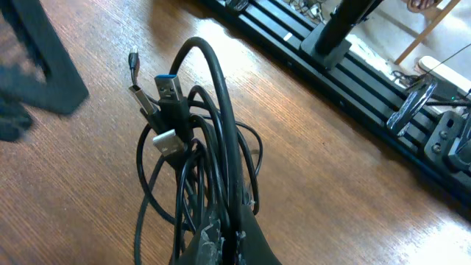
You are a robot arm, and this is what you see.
object width the small connector @ (x=169, y=144) (millimetres): 14
depth to the small connector @ (x=169, y=144) (millimetres): 131
